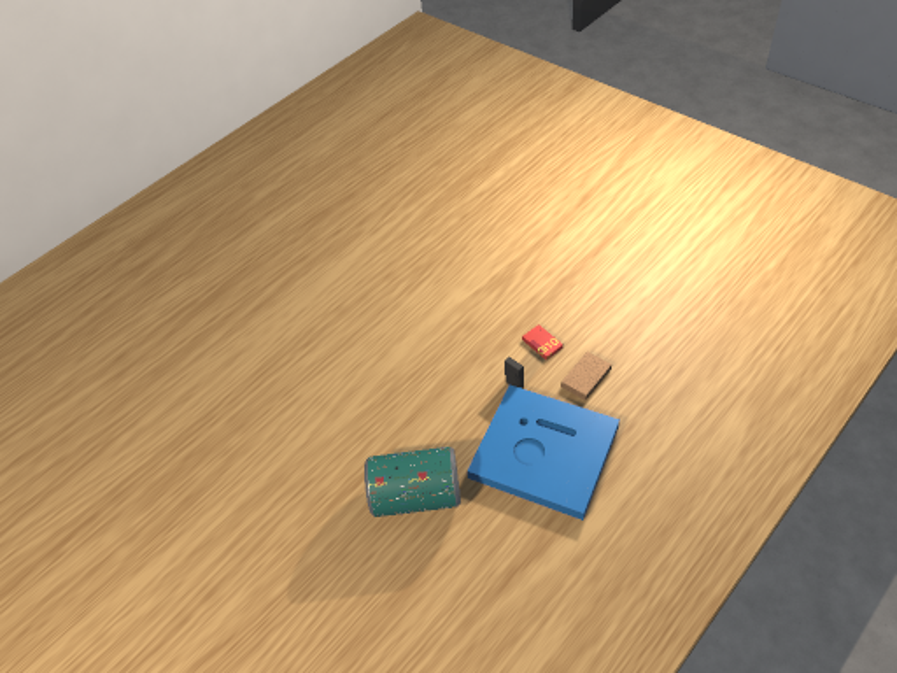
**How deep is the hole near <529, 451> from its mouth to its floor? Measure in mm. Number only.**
4

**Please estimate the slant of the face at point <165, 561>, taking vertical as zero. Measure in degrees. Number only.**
90

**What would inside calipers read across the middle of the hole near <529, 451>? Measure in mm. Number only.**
40

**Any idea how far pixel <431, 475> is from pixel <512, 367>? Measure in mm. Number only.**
201

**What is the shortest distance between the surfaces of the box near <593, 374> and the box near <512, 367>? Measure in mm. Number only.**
50

